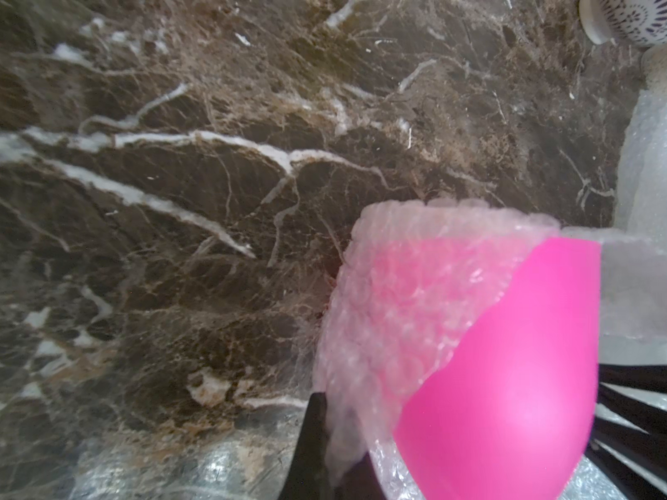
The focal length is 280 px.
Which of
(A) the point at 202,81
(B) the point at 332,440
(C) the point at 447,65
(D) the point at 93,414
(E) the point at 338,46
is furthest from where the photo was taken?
(C) the point at 447,65

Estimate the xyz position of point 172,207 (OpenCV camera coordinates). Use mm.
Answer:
(-68, -17, 117)

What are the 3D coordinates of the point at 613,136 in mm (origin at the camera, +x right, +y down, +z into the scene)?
(275, -105, 280)

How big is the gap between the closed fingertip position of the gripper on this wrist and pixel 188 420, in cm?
6.1

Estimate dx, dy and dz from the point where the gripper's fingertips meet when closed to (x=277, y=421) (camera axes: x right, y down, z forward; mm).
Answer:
(-24, 22, 31)

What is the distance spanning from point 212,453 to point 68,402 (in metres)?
0.06

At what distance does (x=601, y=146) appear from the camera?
0.27 m

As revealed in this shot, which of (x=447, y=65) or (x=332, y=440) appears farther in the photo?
(x=447, y=65)

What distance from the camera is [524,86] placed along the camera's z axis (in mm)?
227

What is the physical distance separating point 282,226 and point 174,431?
91 millimetres

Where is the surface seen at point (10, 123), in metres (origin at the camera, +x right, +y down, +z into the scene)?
(-0.115, -0.043, 0.097)

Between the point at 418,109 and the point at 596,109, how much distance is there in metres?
0.22

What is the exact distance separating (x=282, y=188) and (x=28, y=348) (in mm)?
109

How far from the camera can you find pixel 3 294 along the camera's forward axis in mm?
93

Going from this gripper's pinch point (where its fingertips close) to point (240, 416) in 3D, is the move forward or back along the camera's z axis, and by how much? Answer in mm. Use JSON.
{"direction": "forward", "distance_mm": 25}

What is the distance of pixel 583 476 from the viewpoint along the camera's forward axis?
214 mm

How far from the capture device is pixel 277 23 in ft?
0.47

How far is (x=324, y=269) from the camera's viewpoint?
0.14 metres

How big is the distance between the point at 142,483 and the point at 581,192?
0.35m

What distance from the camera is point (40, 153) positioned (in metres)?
0.10

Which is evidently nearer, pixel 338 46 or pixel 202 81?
pixel 202 81

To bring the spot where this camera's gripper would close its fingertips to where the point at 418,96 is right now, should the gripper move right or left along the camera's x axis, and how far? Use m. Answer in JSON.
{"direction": "right", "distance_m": 0.055}

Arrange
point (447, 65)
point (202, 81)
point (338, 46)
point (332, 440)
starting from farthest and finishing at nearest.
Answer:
1. point (447, 65)
2. point (338, 46)
3. point (202, 81)
4. point (332, 440)

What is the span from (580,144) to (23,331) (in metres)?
0.38

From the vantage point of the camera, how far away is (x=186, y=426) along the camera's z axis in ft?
0.37

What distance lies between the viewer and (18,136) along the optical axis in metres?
0.10
